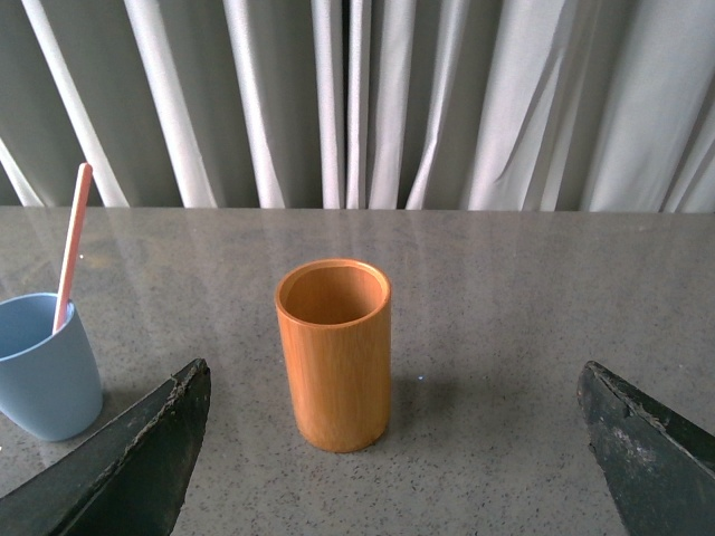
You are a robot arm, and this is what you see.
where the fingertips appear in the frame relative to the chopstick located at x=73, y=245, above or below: Below.
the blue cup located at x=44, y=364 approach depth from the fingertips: 6.2 inches.
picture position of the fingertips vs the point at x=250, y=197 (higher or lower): Lower.
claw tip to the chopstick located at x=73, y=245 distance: 12.5 inches.
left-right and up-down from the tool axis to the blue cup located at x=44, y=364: Left by 9.0 inches, then down by 5.5 inches.
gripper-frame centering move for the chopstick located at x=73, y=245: Left by 8.6 inches, then down by 3.0 inches.
